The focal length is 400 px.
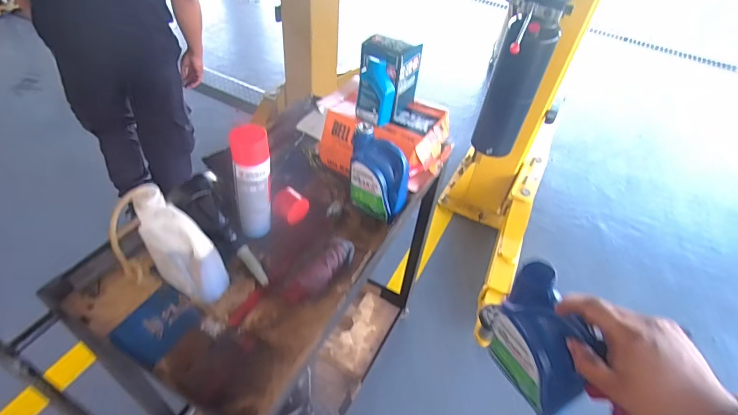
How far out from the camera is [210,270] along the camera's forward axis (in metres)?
0.668

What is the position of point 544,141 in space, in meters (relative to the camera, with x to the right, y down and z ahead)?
(0.887, -0.334, 2.006)

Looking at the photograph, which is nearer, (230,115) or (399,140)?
(399,140)

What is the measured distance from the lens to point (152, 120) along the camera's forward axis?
4.995 feet

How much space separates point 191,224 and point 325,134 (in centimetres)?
41.5

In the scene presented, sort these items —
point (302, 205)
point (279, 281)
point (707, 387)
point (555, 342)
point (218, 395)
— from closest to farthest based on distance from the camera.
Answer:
1. point (707, 387)
2. point (555, 342)
3. point (218, 395)
4. point (279, 281)
5. point (302, 205)

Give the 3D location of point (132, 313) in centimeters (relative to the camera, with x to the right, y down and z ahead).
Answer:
(-41.6, 18.5, 69.5)

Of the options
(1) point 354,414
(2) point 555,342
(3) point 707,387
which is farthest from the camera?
(1) point 354,414

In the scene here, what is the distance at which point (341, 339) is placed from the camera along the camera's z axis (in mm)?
1407

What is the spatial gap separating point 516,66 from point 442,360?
3.533 ft

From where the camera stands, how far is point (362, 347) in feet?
4.577

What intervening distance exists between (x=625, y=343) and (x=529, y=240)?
1.765 metres

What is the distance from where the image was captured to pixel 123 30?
1.308m

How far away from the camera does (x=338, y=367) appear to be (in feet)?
4.471

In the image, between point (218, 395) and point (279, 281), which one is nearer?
point (218, 395)

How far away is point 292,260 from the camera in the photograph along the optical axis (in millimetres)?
803

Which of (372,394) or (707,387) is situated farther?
(372,394)

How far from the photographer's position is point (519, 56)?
137.0 cm

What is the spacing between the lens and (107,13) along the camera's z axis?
1.258 metres

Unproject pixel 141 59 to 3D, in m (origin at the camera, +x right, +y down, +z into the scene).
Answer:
(-0.793, -0.518, 1.384)

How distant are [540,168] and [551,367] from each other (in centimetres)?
174.3

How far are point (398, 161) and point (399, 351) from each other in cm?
93.3

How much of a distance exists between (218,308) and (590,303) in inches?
23.44
